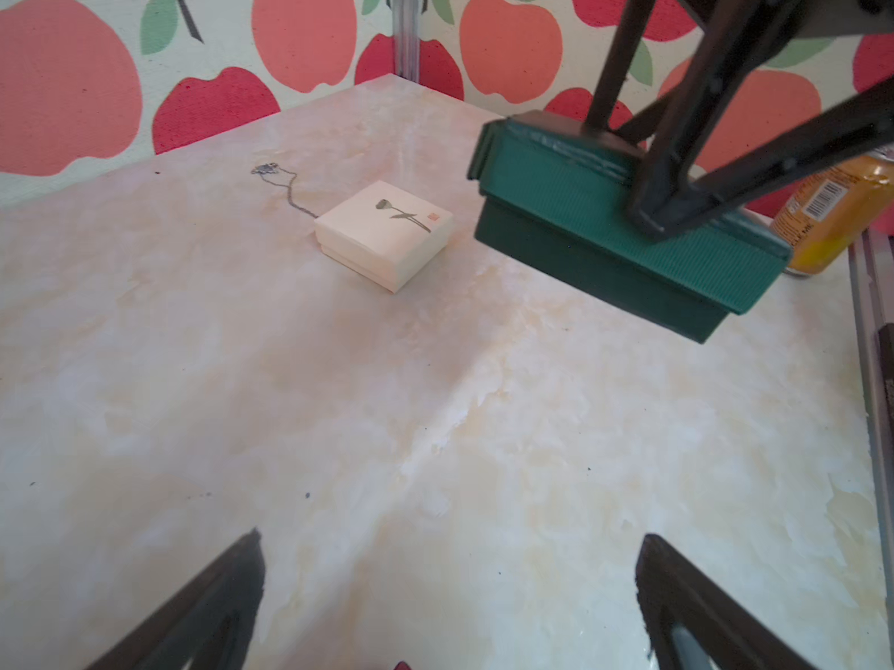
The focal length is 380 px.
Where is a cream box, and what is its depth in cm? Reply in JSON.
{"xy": [387, 231], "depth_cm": 32.8}
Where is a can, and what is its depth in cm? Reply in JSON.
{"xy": [841, 206], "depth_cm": 34.8}
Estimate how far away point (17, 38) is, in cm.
34.3
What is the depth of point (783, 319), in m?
0.359
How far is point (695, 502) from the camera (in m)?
0.239
